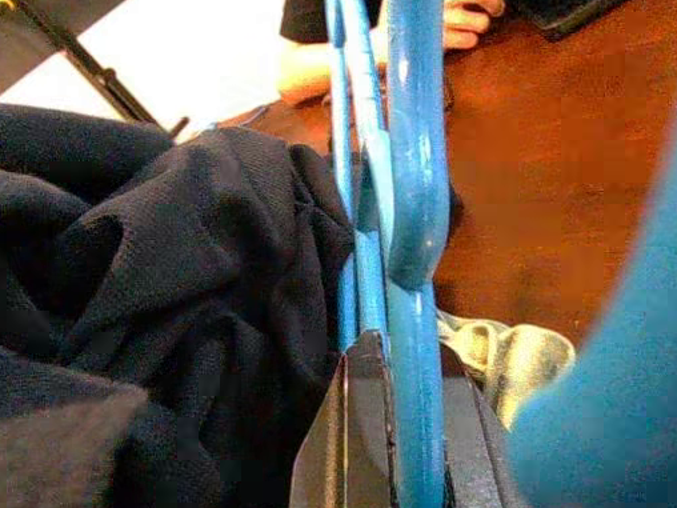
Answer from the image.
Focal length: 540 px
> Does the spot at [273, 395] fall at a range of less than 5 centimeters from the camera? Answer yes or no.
No.
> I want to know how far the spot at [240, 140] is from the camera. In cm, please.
12.7 centimeters.
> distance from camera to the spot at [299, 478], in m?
0.065 meters.
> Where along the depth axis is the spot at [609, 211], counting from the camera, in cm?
28.7 centimeters.
